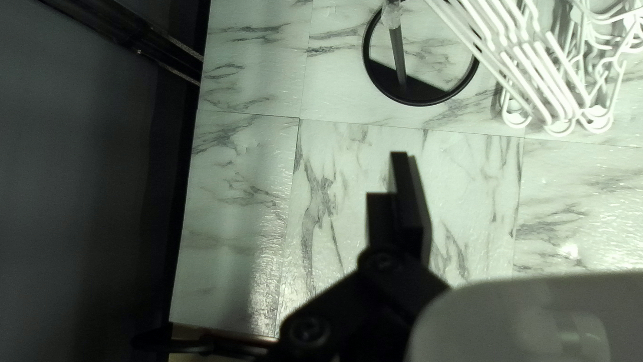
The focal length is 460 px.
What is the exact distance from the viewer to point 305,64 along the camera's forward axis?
2.234ft

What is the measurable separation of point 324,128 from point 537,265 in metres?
0.34

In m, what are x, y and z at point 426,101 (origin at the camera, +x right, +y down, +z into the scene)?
(0.142, -0.107, 0.635)

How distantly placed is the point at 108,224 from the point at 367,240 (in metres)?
0.67

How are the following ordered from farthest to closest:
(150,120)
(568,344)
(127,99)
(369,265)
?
(150,120) > (127,99) > (369,265) > (568,344)

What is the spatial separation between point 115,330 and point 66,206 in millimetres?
219

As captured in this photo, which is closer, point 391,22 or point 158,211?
point 391,22

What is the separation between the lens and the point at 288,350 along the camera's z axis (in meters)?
0.10

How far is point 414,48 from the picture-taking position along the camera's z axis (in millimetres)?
649

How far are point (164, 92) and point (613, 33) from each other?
684mm

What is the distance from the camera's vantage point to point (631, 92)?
22.99 inches

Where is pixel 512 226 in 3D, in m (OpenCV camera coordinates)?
(0.249, 0.059, 0.606)

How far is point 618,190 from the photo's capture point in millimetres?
581

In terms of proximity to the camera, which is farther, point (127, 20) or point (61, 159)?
point (127, 20)

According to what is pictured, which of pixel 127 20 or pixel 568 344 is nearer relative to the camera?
pixel 568 344

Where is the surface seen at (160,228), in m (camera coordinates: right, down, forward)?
(-0.275, 0.082, 0.841)

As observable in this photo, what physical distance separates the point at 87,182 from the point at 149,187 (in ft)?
0.46

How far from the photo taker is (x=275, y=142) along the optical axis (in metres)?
0.68

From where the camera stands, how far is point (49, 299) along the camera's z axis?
61.4 cm

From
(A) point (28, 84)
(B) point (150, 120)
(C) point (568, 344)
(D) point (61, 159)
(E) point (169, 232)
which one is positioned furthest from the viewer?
(E) point (169, 232)

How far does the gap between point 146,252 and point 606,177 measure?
696 mm

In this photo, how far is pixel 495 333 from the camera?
2.85 inches

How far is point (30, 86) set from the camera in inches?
22.47
